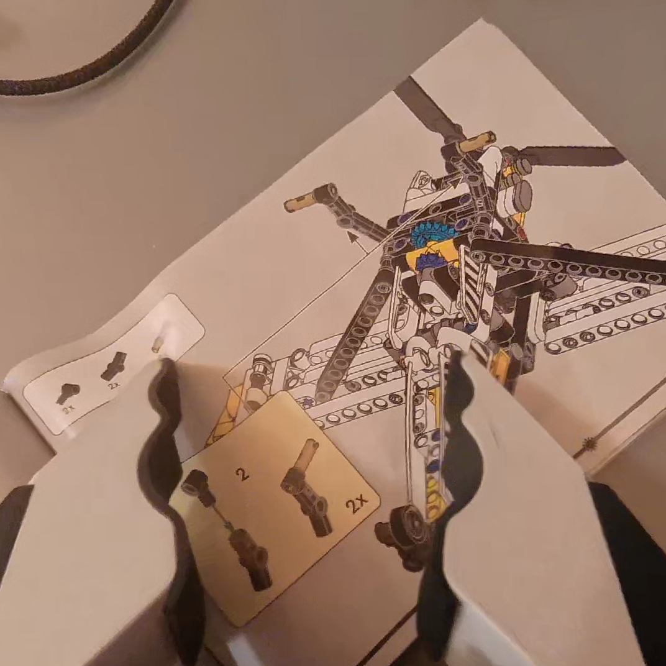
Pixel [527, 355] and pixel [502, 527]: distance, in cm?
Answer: 8 centimetres
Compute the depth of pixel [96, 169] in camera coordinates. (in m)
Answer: 0.17 metres
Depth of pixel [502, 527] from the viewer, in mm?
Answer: 79 millimetres
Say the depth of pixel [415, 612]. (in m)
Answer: 0.13 metres
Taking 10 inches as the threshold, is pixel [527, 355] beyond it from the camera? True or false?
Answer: False
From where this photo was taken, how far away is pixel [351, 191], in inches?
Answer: 6 inches
